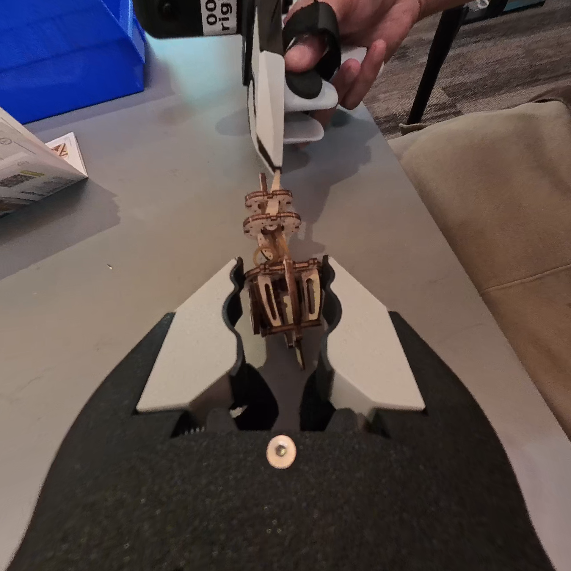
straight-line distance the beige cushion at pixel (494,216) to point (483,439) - 10.0 inches
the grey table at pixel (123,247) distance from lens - 8.3 inches
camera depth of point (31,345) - 7.1 inches
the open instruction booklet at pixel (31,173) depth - 7.3 inches
